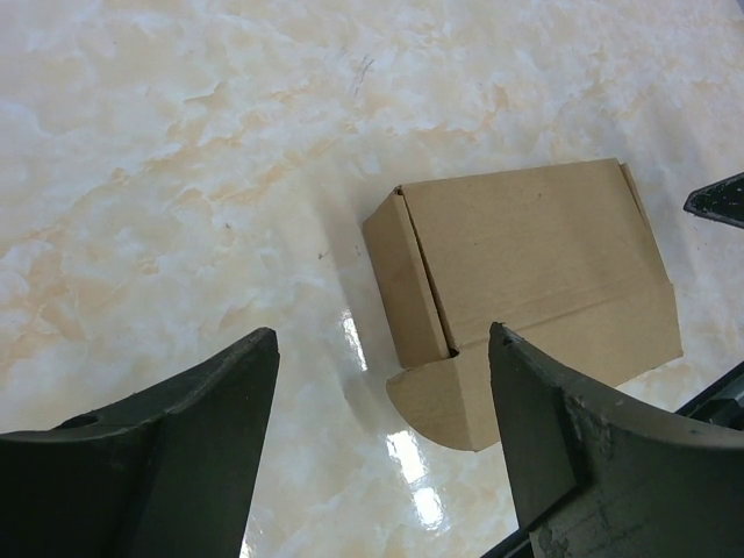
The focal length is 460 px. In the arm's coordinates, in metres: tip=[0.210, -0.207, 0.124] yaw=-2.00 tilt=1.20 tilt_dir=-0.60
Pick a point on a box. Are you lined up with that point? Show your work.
Box: at (535, 267)
Going straight down, the gripper lands at: (302, 369)
Gap right in the picture ≈ 0.116 m
Gap up in the picture ≈ 0.055 m
Picture right, in the arm's axes = (cos(yaw), sin(yaw)) = (cos(-2.00), sin(-2.00)) = (-0.416, -0.909)
Picture up, in the arm's axes = (-sin(yaw), cos(yaw)) = (0.909, -0.416)
Move = gap right · picture right + gap up · picture up = 0.116 · (-0.416, -0.909) + 0.055 · (0.909, -0.416) = (0.002, -0.128) m
Goal = tip + move = (0.210, -0.207) + (0.002, -0.128) = (0.212, -0.335) m
Distance to move = √(0.002² + (-0.128)²) = 0.128 m
Lined up (within 0.02 m)? 0.128 ≥ 0.02, so no
